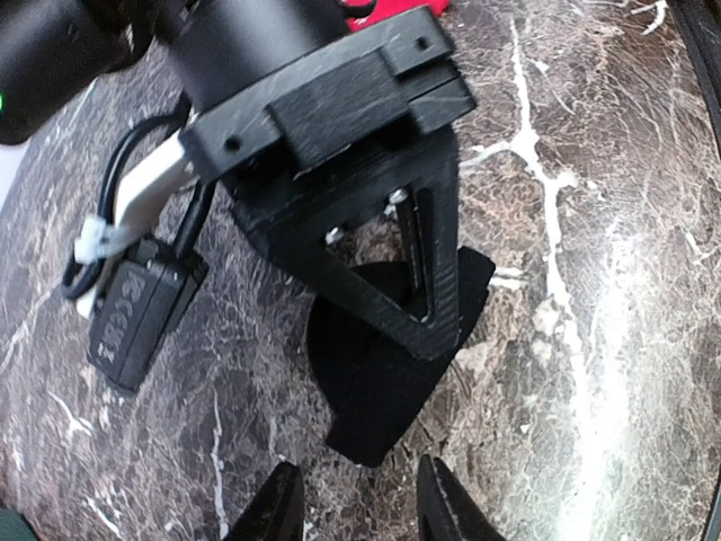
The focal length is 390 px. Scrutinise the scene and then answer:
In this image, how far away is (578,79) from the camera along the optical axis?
16.8 centimetres

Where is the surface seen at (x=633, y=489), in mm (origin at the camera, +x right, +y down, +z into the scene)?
(115, 88, 110)

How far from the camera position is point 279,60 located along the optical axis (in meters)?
0.088

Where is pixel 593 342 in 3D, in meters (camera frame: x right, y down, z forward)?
(0.099, 0.028, 0.135)

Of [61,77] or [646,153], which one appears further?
[646,153]

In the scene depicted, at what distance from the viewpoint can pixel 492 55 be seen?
18.9 centimetres

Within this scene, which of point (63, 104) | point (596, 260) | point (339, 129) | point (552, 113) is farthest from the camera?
point (552, 113)

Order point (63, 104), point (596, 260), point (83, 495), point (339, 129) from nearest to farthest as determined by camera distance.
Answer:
point (339, 129) < point (63, 104) < point (596, 260) < point (83, 495)

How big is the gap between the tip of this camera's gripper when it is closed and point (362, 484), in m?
0.066

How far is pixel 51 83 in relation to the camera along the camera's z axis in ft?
0.296

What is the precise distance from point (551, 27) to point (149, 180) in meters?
0.236

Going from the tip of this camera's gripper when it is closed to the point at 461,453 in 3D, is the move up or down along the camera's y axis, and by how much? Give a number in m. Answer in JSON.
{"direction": "down", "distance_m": 0.019}

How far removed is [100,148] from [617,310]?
40.2 centimetres

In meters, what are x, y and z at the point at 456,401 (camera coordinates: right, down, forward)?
(0.043, 0.052, 0.147)

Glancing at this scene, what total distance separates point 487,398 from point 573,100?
155 mm

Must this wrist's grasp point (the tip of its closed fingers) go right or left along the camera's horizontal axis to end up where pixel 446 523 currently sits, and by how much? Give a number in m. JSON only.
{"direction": "right", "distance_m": 0.016}

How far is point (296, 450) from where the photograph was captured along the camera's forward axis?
0.528 ft

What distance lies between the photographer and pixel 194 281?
11.1cm

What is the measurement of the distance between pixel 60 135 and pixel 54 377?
0.960 ft

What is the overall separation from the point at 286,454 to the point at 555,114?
8.33 inches

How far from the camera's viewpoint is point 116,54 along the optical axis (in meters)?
0.100

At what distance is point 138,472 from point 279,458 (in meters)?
0.102

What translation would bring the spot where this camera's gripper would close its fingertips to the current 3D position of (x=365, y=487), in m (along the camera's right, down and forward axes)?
(0.004, 0.037, 0.055)

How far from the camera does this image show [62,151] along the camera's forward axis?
1.086 feet

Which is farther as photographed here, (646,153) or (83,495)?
(83,495)

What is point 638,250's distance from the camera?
13.7cm

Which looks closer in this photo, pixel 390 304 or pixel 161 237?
pixel 390 304
